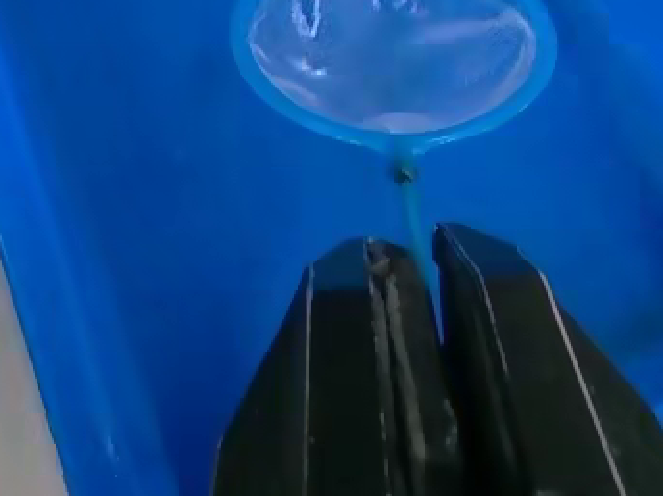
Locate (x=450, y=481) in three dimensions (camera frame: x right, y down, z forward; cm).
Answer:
(1.0, 1.9, 6.2)

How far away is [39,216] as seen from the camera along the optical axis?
0.134 metres

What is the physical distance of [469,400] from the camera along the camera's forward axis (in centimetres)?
6.6

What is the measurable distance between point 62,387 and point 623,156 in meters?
0.182

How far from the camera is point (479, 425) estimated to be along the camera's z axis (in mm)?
64

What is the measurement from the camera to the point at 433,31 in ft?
0.602

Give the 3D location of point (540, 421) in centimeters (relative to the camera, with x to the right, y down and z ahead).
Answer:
(1.7, 1.4, 6.0)

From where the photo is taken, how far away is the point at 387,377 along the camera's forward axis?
65 mm

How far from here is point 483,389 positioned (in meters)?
0.064

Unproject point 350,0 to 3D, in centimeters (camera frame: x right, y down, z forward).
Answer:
(0.5, -6.2, 18.4)

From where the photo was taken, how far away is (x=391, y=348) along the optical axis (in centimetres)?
6.9

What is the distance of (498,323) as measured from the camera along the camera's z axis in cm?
6.8

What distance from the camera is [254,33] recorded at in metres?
0.178

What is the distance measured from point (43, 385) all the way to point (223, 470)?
71 mm
